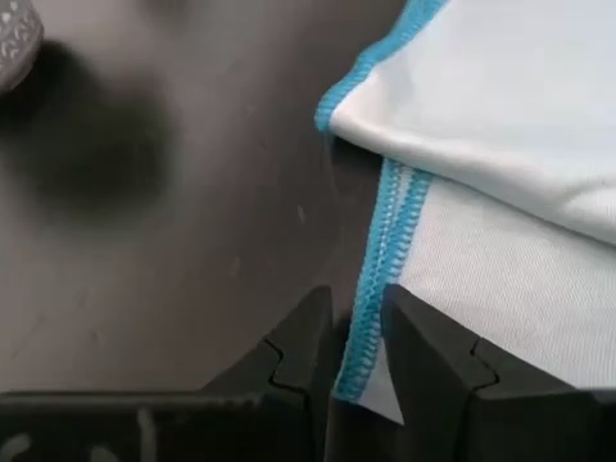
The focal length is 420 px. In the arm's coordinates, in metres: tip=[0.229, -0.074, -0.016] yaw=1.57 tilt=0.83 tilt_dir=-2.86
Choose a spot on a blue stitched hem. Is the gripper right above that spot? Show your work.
Blue stitched hem: pixel (359, 366)
Where the gripper would land: (360, 308)
Gap right in the image ≈ 0.000 m
Gap up in the image ≈ -0.015 m
Image right, in the arm's axes = (cos(yaw), sin(yaw)) = (cos(1.57), sin(1.57)) = (0.001, 1.000)
Image up, in the arm's axes = (-sin(yaw), cos(yaw)) = (-1.000, 0.001)
Move = gap right * image right + gap up * image up = 0.000 * (0.001, 1.000) + (-0.015) * (-1.000, 0.001) = (0.015, 0.000) m
New position = tip + move = (0.229, -0.074) + (0.015, 0.000) = (0.244, -0.074) m
Length of the move = sqrt(0.015^2 + 0.000^2) = 0.015 m
Lined up (within 0.02 m)? 0.015 < 0.02, so yes
